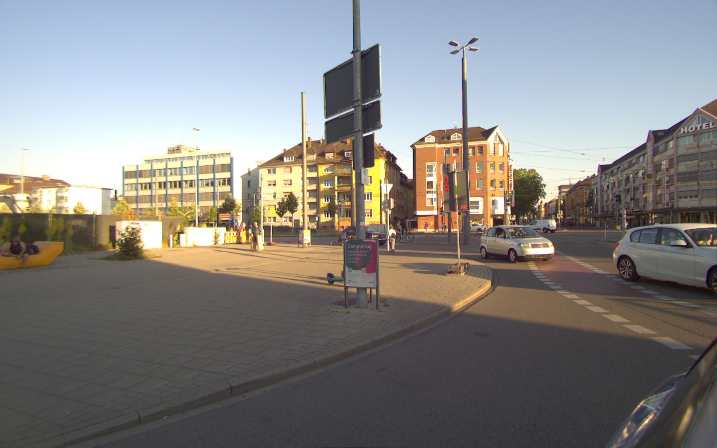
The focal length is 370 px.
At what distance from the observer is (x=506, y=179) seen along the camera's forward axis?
237 ft

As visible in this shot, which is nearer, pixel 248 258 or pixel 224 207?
pixel 248 258

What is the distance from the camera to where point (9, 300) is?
8273 millimetres

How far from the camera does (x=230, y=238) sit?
36065 millimetres

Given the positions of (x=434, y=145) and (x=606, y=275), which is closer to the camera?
(x=606, y=275)

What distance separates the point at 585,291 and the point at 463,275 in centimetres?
313

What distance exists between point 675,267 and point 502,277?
3.93 m

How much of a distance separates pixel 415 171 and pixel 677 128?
1928 inches

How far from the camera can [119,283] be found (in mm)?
10524

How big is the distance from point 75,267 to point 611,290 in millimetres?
17621

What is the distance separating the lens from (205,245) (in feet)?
86.0

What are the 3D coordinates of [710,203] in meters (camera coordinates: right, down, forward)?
(57.77, -2.54, 60.06)

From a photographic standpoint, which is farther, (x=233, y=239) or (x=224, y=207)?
(x=224, y=207)

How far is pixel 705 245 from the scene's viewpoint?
7.68m

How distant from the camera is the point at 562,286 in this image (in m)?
8.97

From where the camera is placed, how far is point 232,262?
642 inches

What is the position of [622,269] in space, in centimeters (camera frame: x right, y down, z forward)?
(725, 130, 998)

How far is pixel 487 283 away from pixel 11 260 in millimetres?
17196

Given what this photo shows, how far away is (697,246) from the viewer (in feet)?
25.7

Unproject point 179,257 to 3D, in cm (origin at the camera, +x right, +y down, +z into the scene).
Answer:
(-859, 180, 1825)

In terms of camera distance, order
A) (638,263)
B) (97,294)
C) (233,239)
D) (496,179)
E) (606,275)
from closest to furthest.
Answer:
(97,294), (638,263), (606,275), (233,239), (496,179)

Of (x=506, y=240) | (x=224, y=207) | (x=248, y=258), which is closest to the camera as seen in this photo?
(x=506, y=240)

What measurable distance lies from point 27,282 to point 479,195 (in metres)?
69.7
